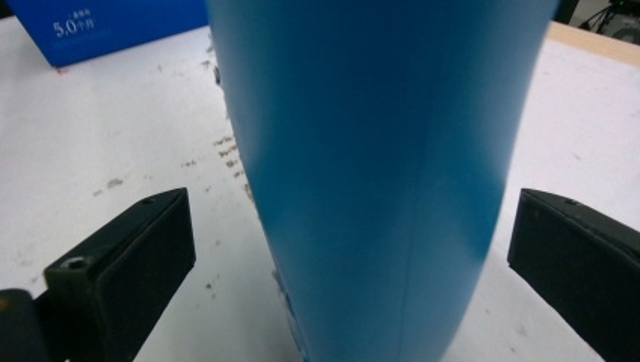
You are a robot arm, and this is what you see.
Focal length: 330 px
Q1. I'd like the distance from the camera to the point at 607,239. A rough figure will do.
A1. From the lens, the point at 607,239 is about 7 centimetres away.

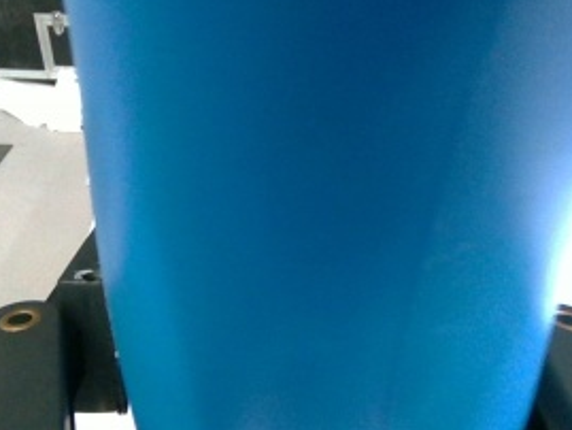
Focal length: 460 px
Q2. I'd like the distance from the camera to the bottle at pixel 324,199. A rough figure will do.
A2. From the lens, the bottle at pixel 324,199 is about 4 centimetres away.

